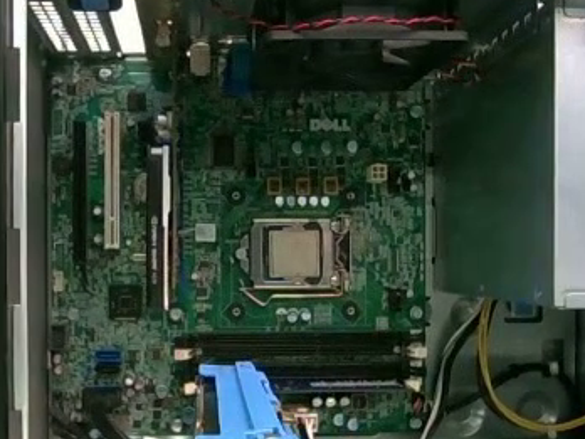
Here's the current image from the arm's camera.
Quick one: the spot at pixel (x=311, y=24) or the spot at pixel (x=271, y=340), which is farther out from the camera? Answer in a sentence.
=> Of the two, the spot at pixel (x=271, y=340) and the spot at pixel (x=311, y=24), the farther is the spot at pixel (x=271, y=340).
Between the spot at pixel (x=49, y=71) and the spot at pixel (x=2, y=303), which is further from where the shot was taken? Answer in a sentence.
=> Comparing how far the spot at pixel (x=2, y=303) and the spot at pixel (x=49, y=71) are from the camera, the farther is the spot at pixel (x=49, y=71).
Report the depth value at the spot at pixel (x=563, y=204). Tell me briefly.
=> The spot at pixel (x=563, y=204) sits 12.3 in from the camera.
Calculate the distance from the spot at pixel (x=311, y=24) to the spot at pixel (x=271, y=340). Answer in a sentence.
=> Taking depth into account, the spot at pixel (x=311, y=24) and the spot at pixel (x=271, y=340) are 8.2 in apart.
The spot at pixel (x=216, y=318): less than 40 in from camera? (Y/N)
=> Y
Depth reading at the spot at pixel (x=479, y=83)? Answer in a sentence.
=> Along the camera's viewing axis, the spot at pixel (x=479, y=83) is 15.4 in out.
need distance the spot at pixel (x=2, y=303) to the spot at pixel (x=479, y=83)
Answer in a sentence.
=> The spot at pixel (x=2, y=303) and the spot at pixel (x=479, y=83) are 11.1 in apart.
